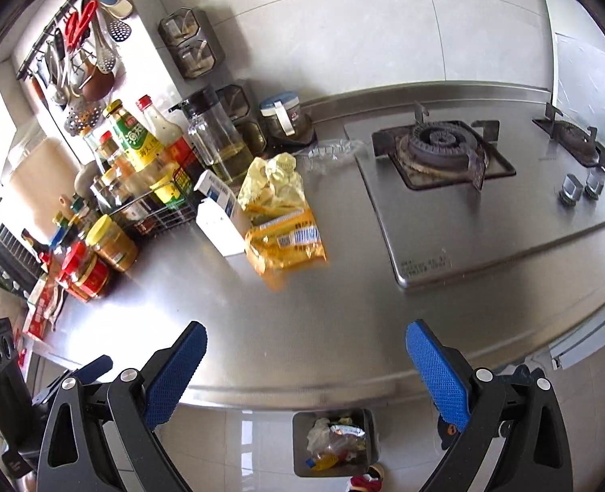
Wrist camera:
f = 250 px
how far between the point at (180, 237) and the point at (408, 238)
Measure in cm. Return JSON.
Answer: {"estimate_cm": 37.2}
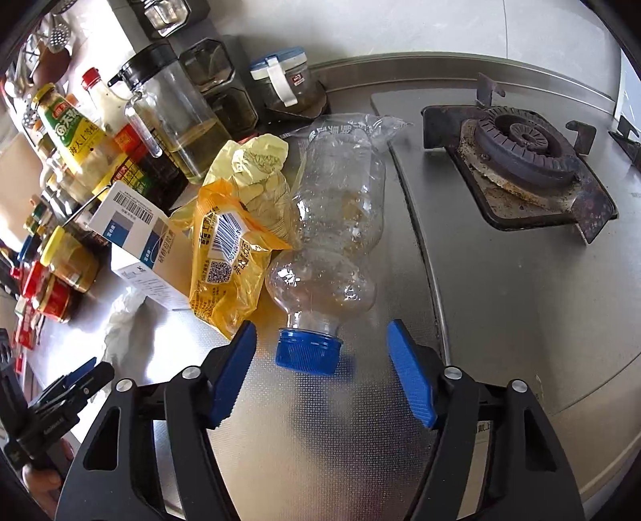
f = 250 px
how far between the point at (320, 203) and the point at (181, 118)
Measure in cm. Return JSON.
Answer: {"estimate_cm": 21.4}
